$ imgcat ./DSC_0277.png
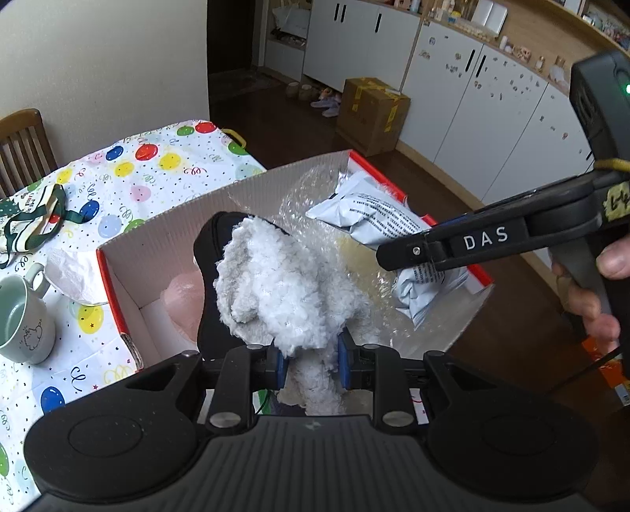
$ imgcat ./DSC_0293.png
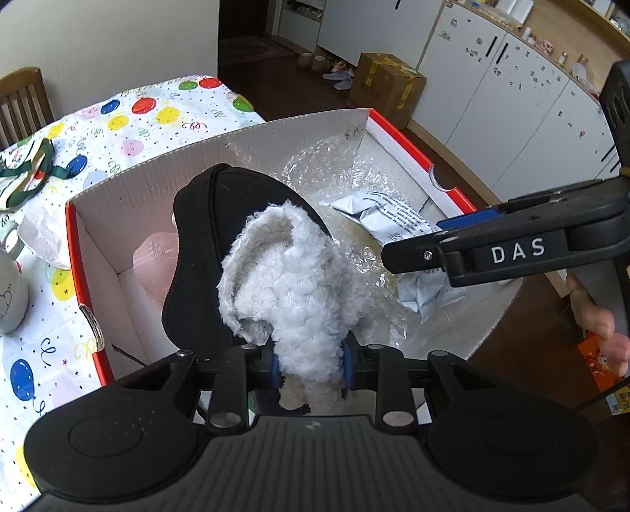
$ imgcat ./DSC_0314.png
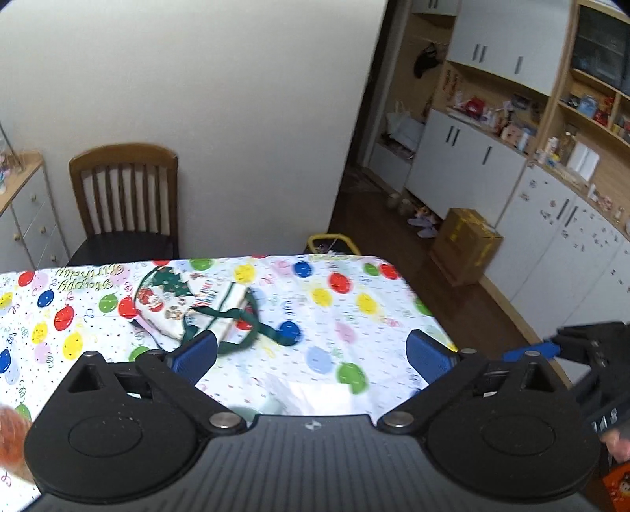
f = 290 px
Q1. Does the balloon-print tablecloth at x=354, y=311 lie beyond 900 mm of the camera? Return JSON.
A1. {"value": false}

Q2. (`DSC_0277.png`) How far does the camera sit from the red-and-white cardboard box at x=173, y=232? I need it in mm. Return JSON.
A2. {"value_mm": 247}

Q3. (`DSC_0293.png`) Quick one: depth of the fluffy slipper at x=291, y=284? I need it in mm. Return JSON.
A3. {"value_mm": 117}

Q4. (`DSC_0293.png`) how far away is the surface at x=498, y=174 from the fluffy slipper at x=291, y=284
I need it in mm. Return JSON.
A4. {"value_mm": 1806}

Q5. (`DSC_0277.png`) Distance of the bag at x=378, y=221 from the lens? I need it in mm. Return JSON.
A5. {"value_mm": 190}

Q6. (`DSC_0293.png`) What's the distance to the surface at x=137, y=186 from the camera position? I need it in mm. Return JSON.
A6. {"value_mm": 185}

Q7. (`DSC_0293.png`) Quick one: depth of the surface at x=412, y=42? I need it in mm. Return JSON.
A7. {"value_mm": 1405}

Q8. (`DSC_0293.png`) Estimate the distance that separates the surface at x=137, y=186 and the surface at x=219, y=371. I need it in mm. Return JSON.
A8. {"value_mm": 169}

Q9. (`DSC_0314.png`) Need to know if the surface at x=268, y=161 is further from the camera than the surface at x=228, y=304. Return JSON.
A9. {"value": true}

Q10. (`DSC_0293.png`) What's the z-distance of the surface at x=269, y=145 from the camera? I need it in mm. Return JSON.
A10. {"value_mm": 235}

